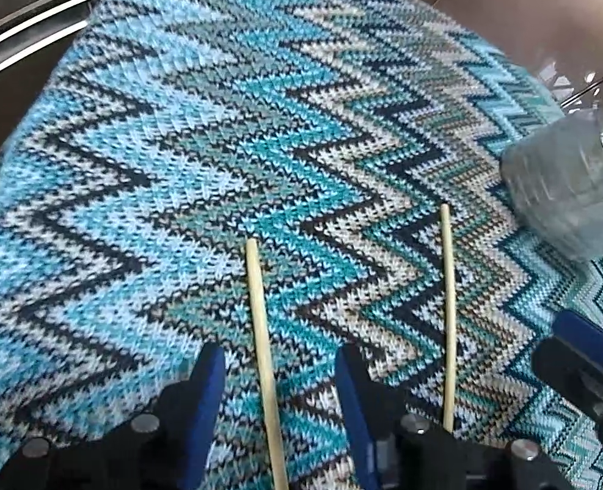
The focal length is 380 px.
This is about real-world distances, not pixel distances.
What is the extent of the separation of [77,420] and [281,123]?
169 millimetres

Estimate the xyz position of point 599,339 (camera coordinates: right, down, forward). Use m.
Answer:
(0.147, 0.045, 0.137)

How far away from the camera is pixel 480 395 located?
195mm

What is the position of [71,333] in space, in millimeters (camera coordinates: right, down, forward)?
(-90, 35, 124)

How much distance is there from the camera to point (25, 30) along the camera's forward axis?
0.191m

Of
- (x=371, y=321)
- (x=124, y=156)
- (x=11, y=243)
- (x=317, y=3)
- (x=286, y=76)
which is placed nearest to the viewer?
(x=11, y=243)

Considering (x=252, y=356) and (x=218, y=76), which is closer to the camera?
(x=252, y=356)

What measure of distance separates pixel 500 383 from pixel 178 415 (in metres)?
0.205

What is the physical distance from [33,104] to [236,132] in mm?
109

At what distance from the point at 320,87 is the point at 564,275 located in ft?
0.834

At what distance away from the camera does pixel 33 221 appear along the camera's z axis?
4.99 inches

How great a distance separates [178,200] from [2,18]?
0.216 m

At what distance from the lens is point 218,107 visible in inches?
6.96

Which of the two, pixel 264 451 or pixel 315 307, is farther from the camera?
pixel 315 307

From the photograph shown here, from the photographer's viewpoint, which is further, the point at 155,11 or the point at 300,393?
the point at 155,11

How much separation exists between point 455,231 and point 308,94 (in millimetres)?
120

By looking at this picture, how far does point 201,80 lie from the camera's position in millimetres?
178

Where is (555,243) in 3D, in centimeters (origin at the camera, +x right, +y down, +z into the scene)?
(21.2, -0.3, 26.1)

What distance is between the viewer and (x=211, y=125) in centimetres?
17.3

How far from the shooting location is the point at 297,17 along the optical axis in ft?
0.715

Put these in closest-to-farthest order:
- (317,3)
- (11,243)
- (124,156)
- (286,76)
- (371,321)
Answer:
(11,243)
(124,156)
(371,321)
(286,76)
(317,3)

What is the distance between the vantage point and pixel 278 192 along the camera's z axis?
6.96 inches

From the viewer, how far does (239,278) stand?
0.159m
